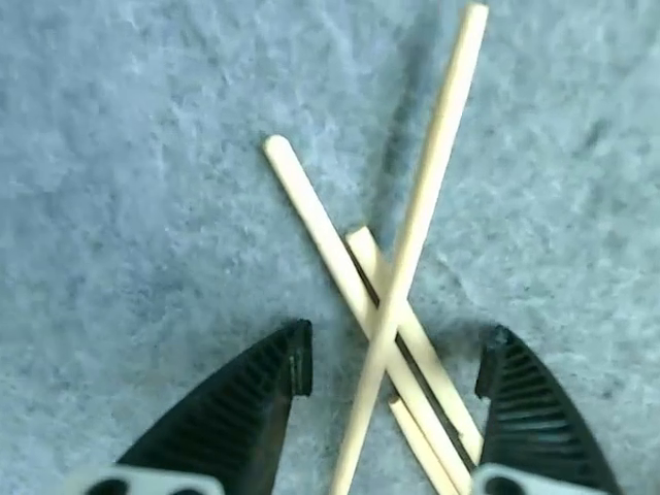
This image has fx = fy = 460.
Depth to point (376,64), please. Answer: 10 cm
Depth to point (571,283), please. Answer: 12 cm
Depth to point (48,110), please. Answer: 10 cm
